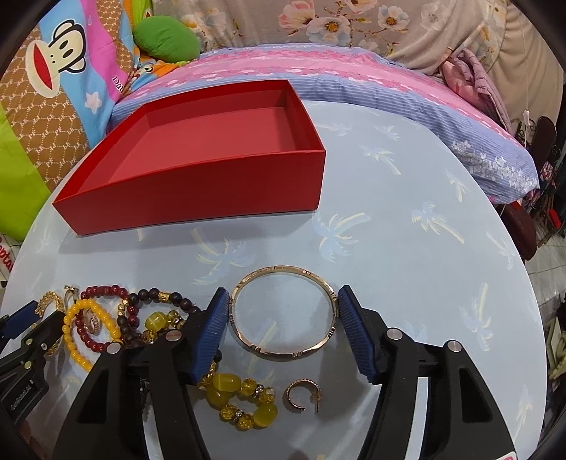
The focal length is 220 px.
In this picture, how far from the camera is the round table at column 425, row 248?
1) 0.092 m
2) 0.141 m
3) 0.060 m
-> 2) 0.141 m
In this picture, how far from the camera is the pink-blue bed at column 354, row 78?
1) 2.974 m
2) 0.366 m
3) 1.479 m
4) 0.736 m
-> 2) 0.366 m
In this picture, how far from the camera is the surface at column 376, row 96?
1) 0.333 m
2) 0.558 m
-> 1) 0.333 m
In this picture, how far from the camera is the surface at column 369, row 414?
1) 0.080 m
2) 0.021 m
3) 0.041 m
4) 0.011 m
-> 1) 0.080 m
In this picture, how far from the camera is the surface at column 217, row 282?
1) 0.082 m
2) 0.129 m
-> 2) 0.129 m
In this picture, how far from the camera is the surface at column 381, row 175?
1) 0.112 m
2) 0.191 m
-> 2) 0.191 m
